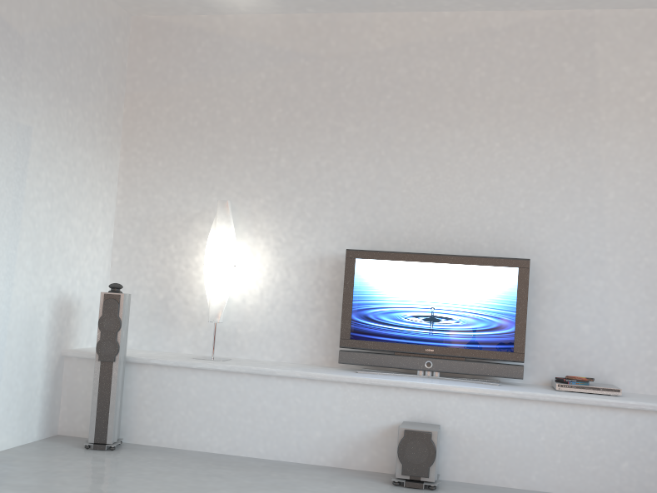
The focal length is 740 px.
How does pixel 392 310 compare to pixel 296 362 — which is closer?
pixel 392 310

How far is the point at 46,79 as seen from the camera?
5.25 meters

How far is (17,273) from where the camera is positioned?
5017mm

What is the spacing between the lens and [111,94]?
6.15 m

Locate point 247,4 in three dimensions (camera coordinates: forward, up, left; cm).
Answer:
(602, 195, 65)

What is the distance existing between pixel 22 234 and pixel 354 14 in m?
3.08

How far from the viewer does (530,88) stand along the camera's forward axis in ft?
18.7

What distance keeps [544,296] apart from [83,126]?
12.3 ft

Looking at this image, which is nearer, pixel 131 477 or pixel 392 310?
pixel 131 477

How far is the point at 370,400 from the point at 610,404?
1578mm

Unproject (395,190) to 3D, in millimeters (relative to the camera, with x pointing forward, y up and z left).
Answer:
(5839, 441, -525)

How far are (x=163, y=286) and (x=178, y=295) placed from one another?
151 millimetres

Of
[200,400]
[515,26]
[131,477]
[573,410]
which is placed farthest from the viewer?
[515,26]

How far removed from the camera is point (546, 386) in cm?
536

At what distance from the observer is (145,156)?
6.30 meters

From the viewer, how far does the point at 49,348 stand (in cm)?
542

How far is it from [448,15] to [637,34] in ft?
4.64

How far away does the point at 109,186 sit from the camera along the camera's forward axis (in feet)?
20.3

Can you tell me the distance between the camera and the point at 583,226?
5.53m

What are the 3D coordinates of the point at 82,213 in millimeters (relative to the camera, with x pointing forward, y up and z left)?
(5790, 257, 1932)

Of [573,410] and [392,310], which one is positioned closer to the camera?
[573,410]

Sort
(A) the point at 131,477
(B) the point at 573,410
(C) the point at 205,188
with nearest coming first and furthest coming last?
1. (A) the point at 131,477
2. (B) the point at 573,410
3. (C) the point at 205,188

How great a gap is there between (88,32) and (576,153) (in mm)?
3851
